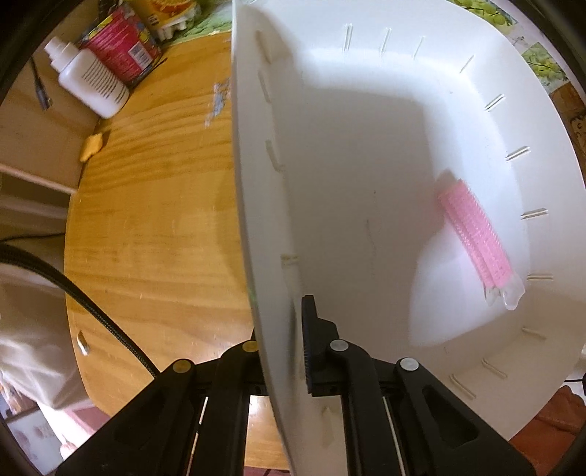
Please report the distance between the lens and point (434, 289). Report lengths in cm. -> 15.7 centimeters.
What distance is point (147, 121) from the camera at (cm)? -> 17.3 centimeters.
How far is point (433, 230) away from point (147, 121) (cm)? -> 29.5 centimeters.
